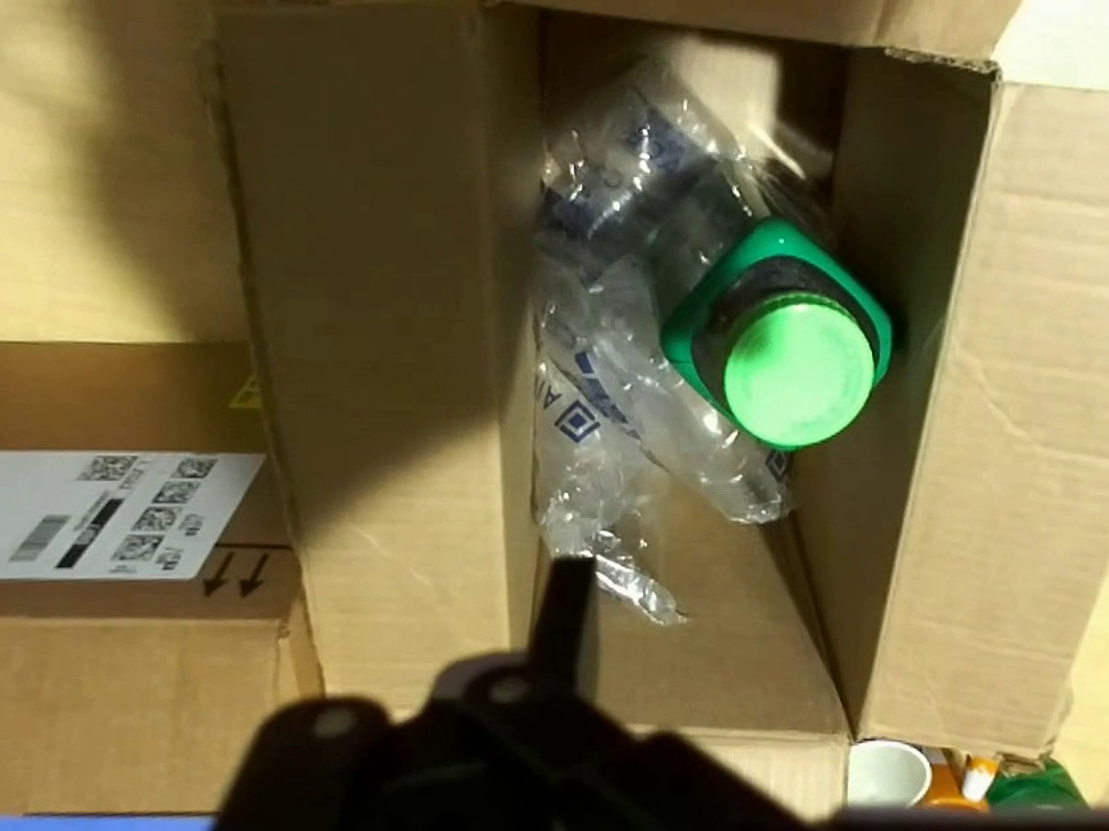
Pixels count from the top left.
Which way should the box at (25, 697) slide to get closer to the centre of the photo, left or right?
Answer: right
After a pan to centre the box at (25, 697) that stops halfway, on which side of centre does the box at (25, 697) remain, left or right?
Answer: left
